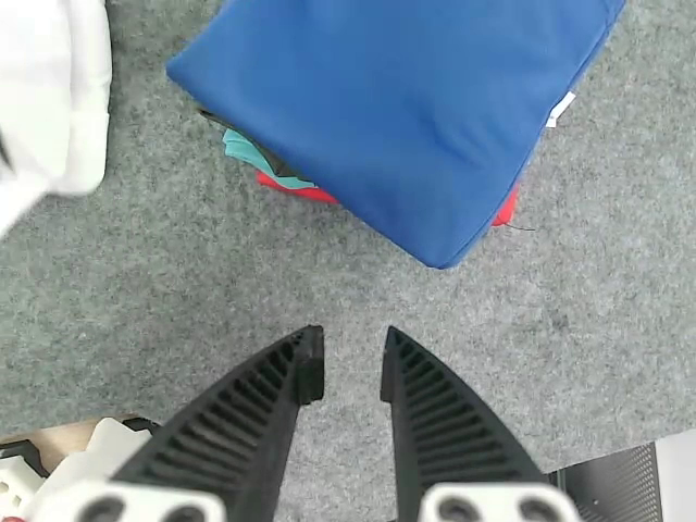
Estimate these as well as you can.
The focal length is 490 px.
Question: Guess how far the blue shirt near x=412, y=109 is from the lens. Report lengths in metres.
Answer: around 0.207 m

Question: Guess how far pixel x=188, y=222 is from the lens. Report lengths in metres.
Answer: around 0.249 m

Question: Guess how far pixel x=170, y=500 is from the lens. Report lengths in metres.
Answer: around 0.071 m

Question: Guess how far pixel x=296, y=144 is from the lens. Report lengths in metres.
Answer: around 0.198 m

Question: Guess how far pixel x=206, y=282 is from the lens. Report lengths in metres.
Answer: around 0.254 m

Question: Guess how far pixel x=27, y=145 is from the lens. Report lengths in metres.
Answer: around 0.225 m

